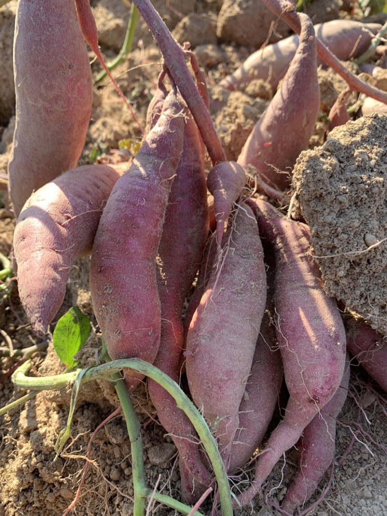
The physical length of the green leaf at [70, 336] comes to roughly 1.3in.
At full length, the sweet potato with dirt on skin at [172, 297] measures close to 9.1in.
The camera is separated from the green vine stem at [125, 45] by 20.2in.
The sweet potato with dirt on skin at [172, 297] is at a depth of 14.0in.
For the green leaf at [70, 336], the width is 0.7in.
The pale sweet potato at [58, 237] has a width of 1.7in.
